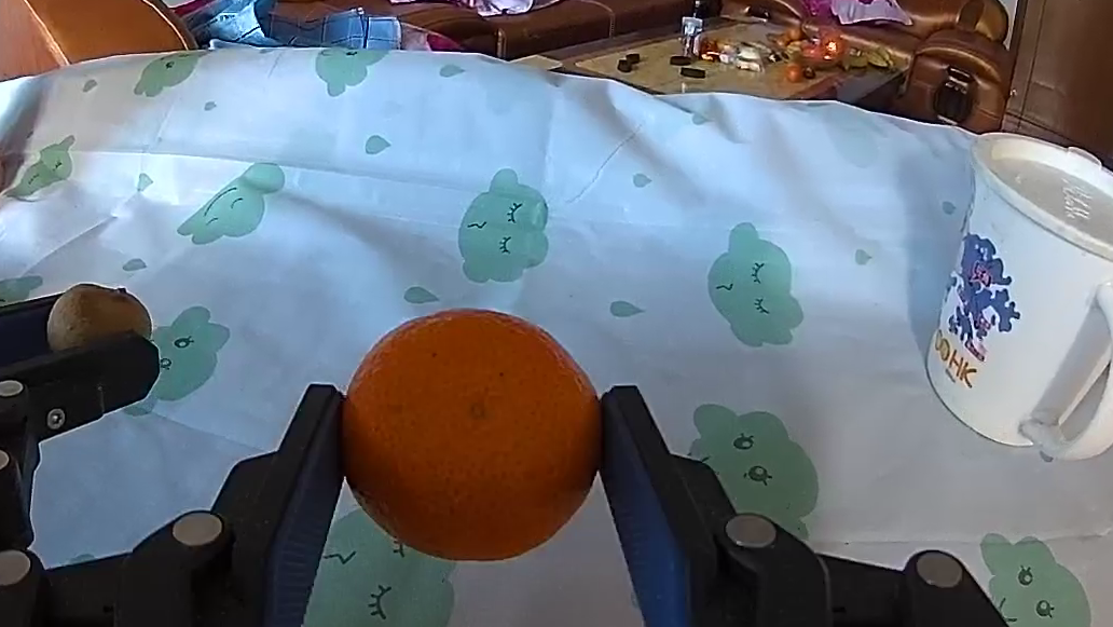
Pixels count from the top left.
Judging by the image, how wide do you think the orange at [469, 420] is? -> 4.3 centimeters
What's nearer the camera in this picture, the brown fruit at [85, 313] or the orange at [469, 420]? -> the orange
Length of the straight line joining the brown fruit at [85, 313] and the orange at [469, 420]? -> 10.9 centimeters
